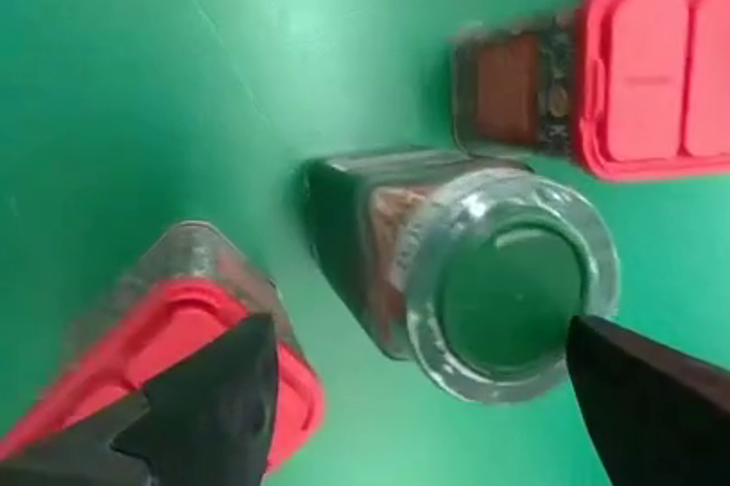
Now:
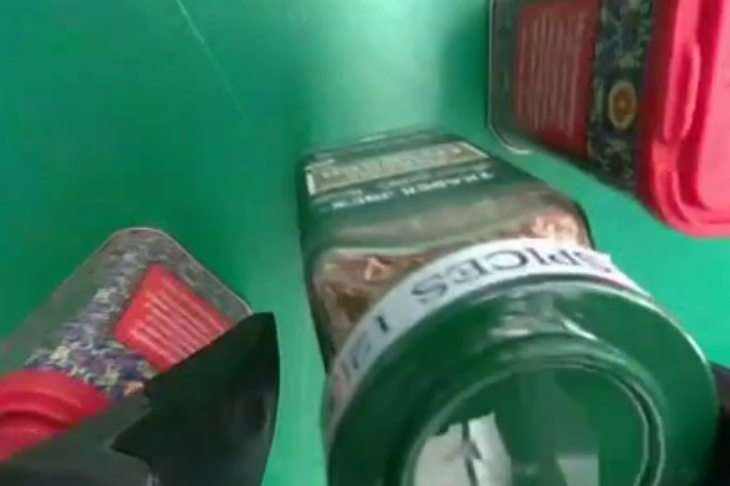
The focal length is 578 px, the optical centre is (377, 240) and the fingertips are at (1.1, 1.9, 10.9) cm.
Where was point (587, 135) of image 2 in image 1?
[536, 125]
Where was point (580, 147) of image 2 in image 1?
[531, 135]
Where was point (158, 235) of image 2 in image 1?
[208, 229]
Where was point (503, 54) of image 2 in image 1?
[467, 83]
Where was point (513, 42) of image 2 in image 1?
[475, 73]
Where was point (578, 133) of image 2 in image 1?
[530, 124]
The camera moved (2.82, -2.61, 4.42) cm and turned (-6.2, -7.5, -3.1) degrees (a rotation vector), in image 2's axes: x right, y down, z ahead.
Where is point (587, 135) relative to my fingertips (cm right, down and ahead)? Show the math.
Same point in image 1: (536, 125)
Lens distortion: small
Corrected for the turn = (536, 125) rotated by (6.2, 7.5, 3.1) degrees = (635, 63)
Disparity in y = 63 - 135 = -72 px
Pixels from centre = 63 - 240 = -177 px
Depth = (focal length · move down - pixels from centre · move ahead) / disparity = (578 · (-2.61) - (-177) · 4.42) / (-72) = (-1508.58 - (-782.34)) / (-72) = -726.24 / (-72) = 10.1 cm
Right of the camera = (x - centre x) · depth / focal length = (587 - 377) · 10.1 / 578 = 3.7 cm
Down from the camera = (y - centre y) · depth / focal length = (135 - 240) · 10.1 / 578 = -1.8 cm
From the fingertips = (right, down, depth) - fingertips = (3.7, -1.8, 10.1) - (1.1, 1.9, 10.9) = (2.6, -3.7, -0.8) cm
Would closing now pinch that exact spot? no
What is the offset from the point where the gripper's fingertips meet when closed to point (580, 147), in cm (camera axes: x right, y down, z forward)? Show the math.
Same point in image 1: (531, 135)
Lens distortion: small
Corrected for the turn = (531, 135) rotated by (6.2, 7.5, 3.1) degrees = (629, 74)
Disparity in y = 74 - 147 = -73 px
Pixels from centre = 74 - 240 = -166 px
Depth = (focal length · move down - pixels from centre · move ahead) / disparity = (578 · (-2.61) - (-166) · 4.42) / (-73) = (-1508.58 - (-733.72)) / (-73) = -774.86 / (-73) = 10.6 cm
Right of the camera = (x - centre x) · depth / focal length = (580 - 377) · 10.6 / 578 = 3.7 cm
Down from the camera = (y - centre y) · depth / focal length = (147 - 240) · 10.6 / 578 = -1.7 cm
From the fingertips = (right, down, depth) - fingertips = (3.7, -1.7, 10.6) - (1.1, 1.9, 10.9) = (2.6, -3.6, -0.3) cm
Would closing now pinch that exact spot? no
